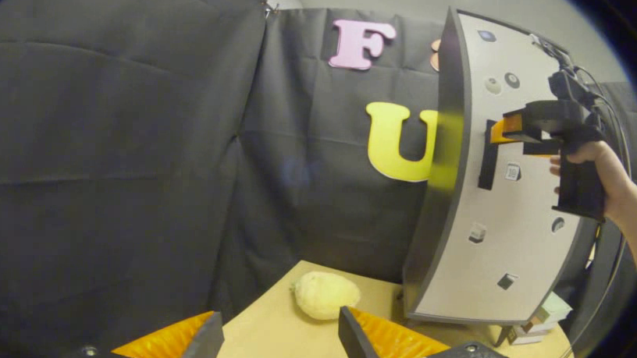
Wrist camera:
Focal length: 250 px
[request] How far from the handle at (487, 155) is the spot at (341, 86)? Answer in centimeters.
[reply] 75.1 cm.
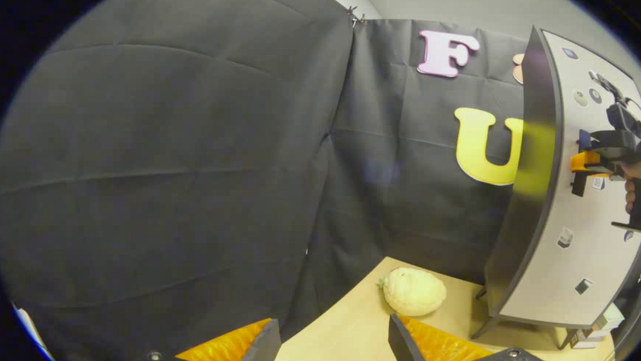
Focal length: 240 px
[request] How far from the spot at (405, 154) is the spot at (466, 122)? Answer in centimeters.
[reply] 29.7 cm.
